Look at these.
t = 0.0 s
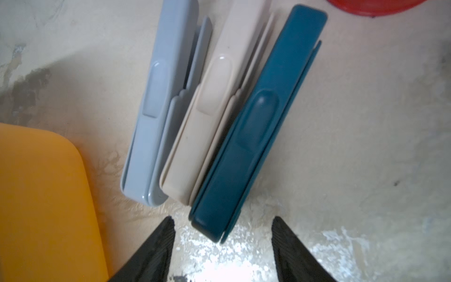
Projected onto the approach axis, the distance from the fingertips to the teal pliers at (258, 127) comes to 2 cm.
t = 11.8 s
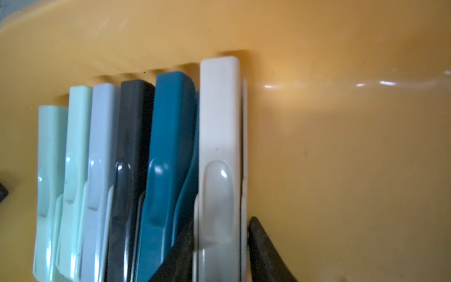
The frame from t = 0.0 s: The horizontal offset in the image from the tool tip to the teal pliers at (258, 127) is 2 cm to the right.
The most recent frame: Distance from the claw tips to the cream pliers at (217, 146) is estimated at 5 cm.
